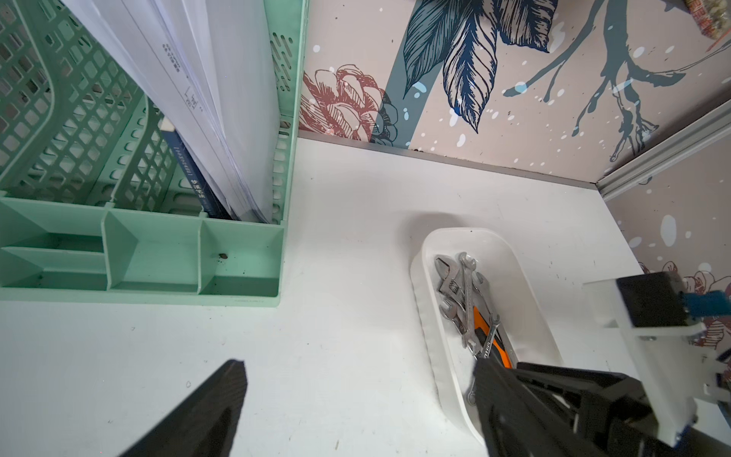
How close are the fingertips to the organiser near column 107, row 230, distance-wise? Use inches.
Distance is 11.3 inches.
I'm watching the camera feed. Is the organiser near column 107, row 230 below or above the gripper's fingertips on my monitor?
In the picture, the organiser near column 107, row 230 is above the gripper's fingertips.
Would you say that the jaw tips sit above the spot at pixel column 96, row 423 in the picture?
Yes.
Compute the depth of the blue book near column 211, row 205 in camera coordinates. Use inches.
It's about 10.4 inches away.
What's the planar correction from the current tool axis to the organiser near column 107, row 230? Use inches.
Move 9.5 inches left and 1.1 inches down.
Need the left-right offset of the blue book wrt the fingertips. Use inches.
Best guess: 6.0 inches left.
